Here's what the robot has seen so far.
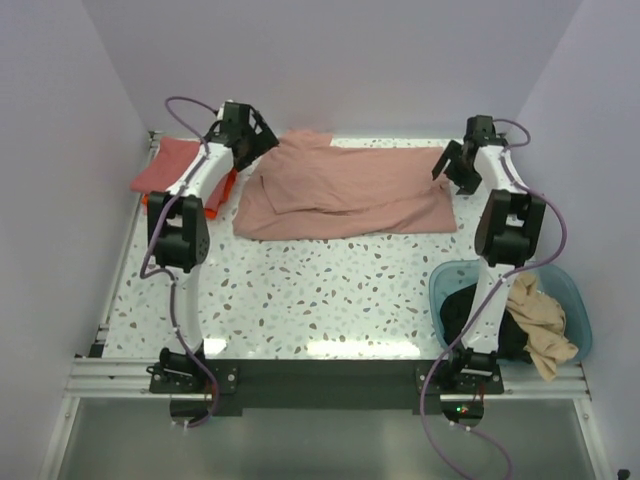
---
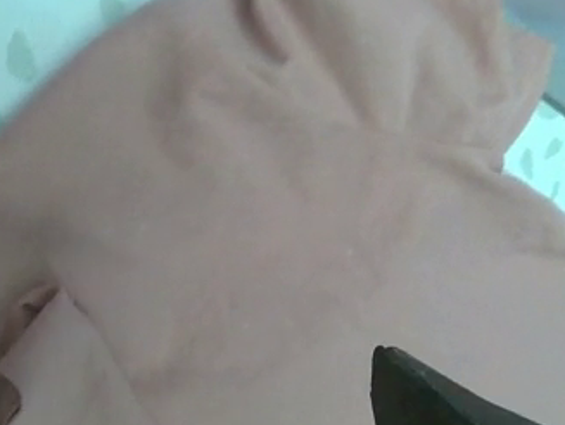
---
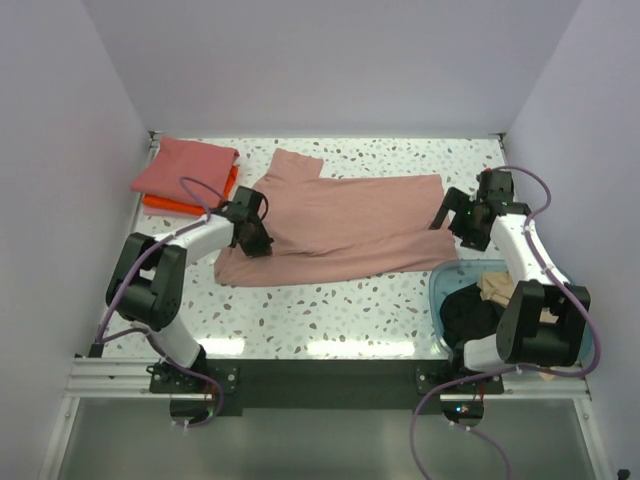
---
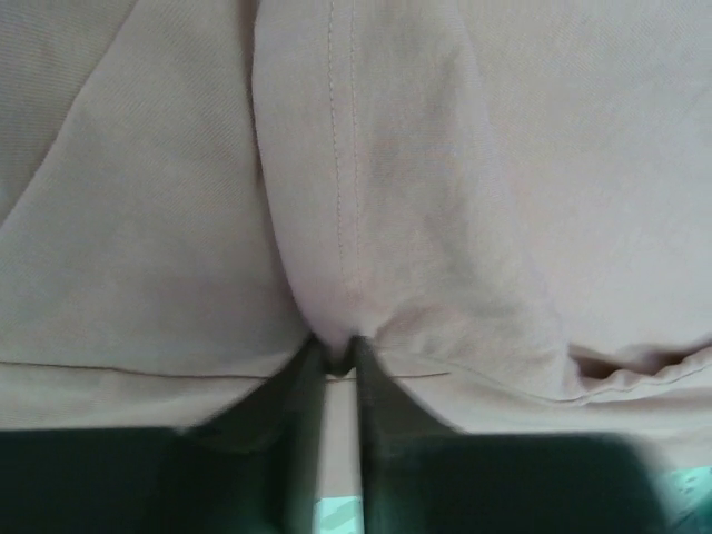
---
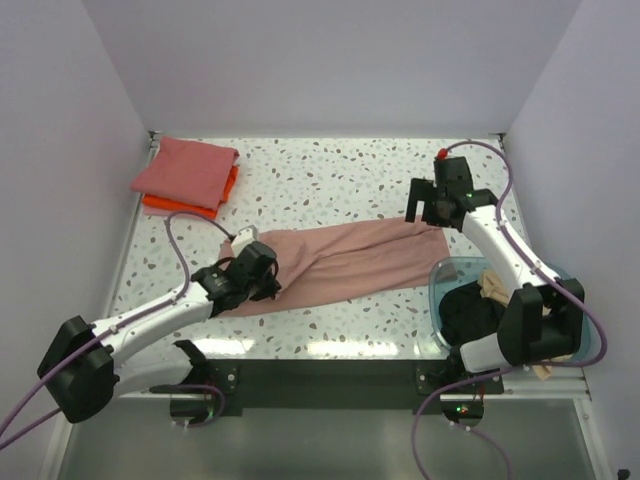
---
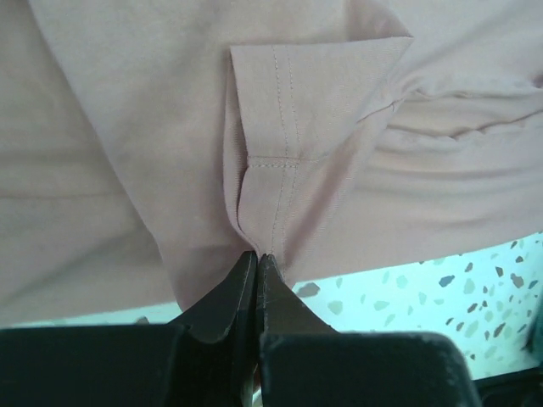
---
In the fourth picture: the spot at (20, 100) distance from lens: 3.9 inches
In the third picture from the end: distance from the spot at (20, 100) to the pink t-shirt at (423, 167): 4.0 inches
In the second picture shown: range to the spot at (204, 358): 10.2 inches
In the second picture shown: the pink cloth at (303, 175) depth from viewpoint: 10.9 inches
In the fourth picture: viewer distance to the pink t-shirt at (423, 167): 5.1 inches
